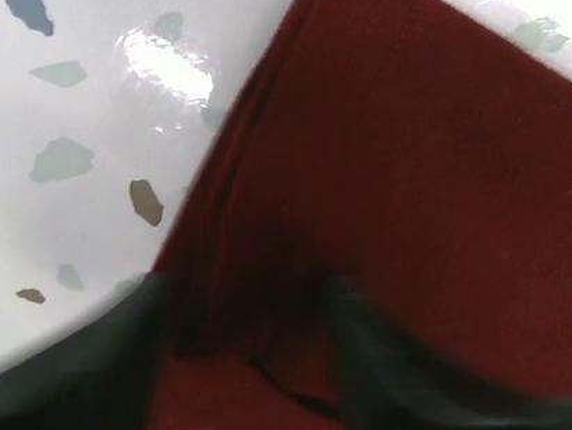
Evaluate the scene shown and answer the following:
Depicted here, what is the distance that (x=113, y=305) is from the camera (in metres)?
0.12

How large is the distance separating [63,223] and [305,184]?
0.234 ft

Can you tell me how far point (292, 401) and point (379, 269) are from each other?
0.160ft

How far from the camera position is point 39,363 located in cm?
8.6

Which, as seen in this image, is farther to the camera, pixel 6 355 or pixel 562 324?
pixel 6 355

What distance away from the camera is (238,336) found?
0.15m

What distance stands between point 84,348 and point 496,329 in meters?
0.11

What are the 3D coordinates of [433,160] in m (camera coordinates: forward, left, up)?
(0.135, -0.037, 0.013)

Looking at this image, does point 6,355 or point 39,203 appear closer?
point 39,203

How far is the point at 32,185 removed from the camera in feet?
0.49

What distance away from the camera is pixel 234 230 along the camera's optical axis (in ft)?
0.47

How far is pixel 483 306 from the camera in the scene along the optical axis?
14.7 centimetres

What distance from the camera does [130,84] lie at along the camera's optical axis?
0.14 m

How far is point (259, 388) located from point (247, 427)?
13mm

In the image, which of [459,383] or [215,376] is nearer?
[459,383]

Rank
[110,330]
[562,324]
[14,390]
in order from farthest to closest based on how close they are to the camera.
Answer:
1. [562,324]
2. [110,330]
3. [14,390]

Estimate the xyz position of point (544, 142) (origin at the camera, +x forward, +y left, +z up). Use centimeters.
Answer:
(13.0, -6.2, 1.7)

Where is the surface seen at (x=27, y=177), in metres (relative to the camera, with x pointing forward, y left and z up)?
(0.150, 0.073, 0.011)

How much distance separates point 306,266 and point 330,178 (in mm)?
26

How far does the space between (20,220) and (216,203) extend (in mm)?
60

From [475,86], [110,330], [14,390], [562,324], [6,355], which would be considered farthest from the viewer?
[6,355]

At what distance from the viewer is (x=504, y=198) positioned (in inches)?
5.37

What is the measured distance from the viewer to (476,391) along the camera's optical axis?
2.88 inches
